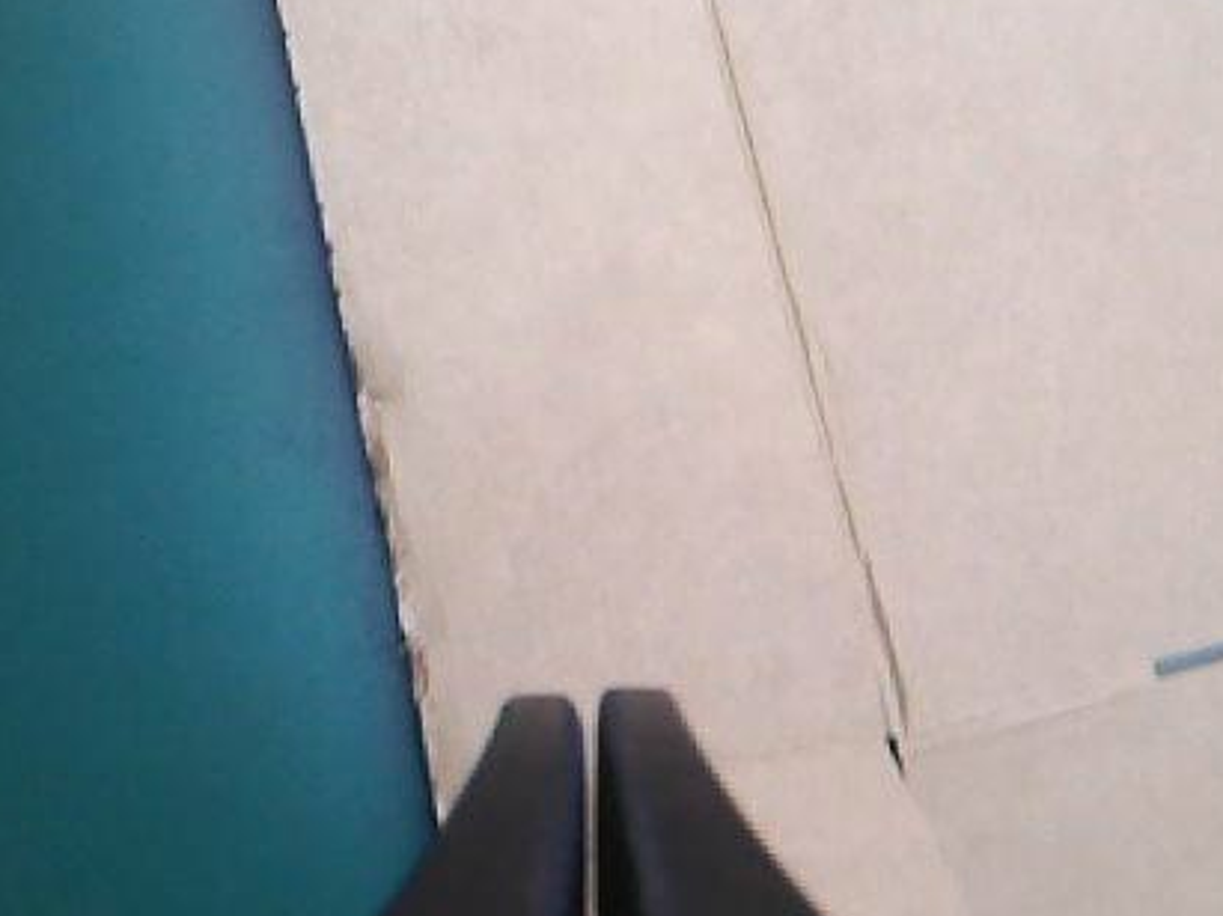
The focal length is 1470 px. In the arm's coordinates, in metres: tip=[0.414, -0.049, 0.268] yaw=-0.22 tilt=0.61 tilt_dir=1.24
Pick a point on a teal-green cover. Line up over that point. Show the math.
Teal-green cover: at (34, 777)
Going straight down, the gripper lands at: (528, 786)
Gap right in the picture: about -0.099 m
Gap up in the picture: about 0.006 m
Picture right, in the arm's axes = (cos(yaw), sin(yaw)) = (cos(-0.22), sin(-0.22)) = (0.976, -0.218)
Picture up, in the arm's axes = (-sin(yaw), cos(yaw)) = (0.218, 0.976)
Move = gap right * picture right + gap up * picture up = -0.099 * (0.976, -0.218) + 0.006 * (0.218, 0.976) = (-0.095, 0.027) m
Goal = tip + move = (0.414, -0.049) + (-0.095, 0.027) = (0.319, -0.022) m
Length of the move = sqrt((-0.095)^2 + 0.027^2) = 0.099 m
Lined up before the move (within 0.02 m)? 0.099 >= 0.02, so no
